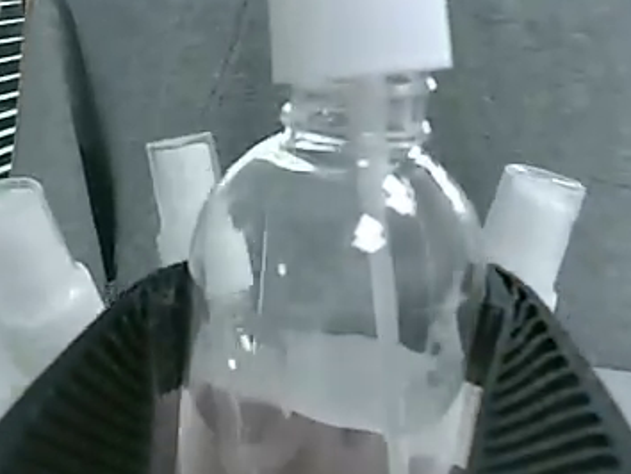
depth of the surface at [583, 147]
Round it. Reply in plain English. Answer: Looking through the camera, the surface at [583, 147] is about 33cm away.
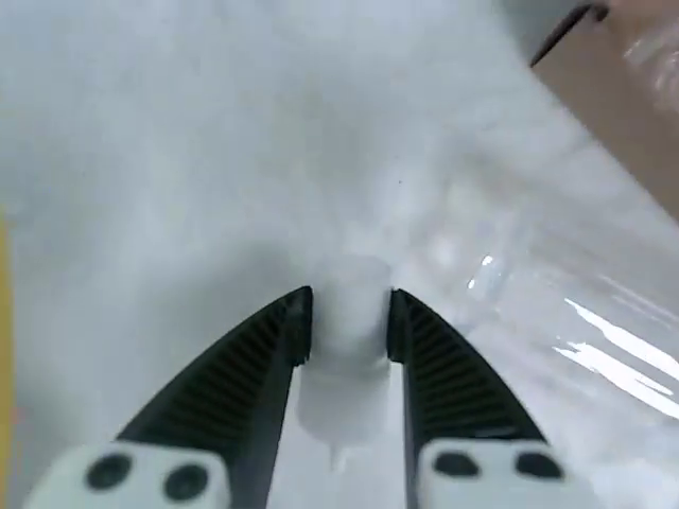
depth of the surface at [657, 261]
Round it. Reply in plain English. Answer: Looking through the camera, the surface at [657, 261] is about 16cm away.
